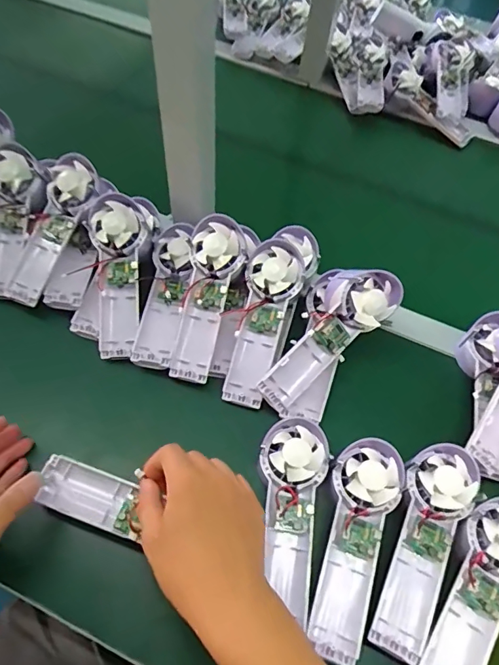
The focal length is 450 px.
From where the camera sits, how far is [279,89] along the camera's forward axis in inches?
31.78

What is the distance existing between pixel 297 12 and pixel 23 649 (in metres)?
1.049

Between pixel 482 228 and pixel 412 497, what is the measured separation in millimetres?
497

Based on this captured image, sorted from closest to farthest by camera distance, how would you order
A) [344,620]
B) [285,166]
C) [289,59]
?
[344,620], [289,59], [285,166]

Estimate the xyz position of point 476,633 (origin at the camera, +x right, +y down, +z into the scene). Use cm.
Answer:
(18.4, 24.4, 36.8)

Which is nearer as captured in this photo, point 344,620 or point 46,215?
point 344,620

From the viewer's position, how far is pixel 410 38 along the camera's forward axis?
0.812 m

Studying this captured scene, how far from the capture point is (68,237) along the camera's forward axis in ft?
1.676

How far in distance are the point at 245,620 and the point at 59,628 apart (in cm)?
27.7

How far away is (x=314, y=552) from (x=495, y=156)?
69.6cm

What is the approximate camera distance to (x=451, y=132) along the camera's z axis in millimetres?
729

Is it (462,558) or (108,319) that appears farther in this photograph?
(108,319)

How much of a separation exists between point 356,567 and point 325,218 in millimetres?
536

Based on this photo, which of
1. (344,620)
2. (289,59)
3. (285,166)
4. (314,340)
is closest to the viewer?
(344,620)

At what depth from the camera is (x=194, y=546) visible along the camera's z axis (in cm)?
29.9

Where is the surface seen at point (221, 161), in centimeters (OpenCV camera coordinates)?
(-5.4, -32.4, 85.9)

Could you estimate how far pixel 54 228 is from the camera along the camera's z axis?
508 mm

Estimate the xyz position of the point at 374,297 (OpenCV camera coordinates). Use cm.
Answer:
(12.3, -3.4, 44.7)

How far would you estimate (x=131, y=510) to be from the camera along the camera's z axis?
38.3 centimetres

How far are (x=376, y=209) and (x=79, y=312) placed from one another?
0.481 metres

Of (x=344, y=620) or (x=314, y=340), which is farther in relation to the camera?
(x=314, y=340)

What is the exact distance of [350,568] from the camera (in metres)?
0.389

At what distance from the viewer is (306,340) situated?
45.5 cm
